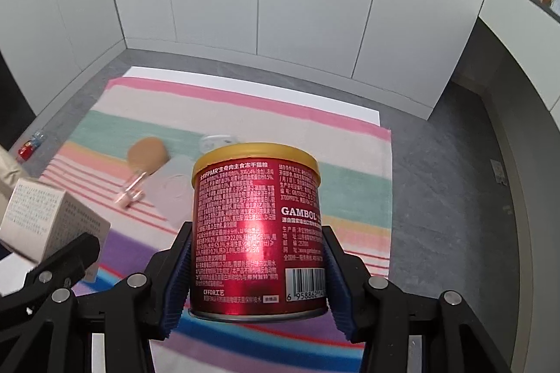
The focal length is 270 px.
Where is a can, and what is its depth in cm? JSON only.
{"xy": [258, 268], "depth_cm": 7.9}
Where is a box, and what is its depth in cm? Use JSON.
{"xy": [44, 217], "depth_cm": 10.4}
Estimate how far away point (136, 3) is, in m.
1.20
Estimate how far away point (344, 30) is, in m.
0.98
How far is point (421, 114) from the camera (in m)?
1.12
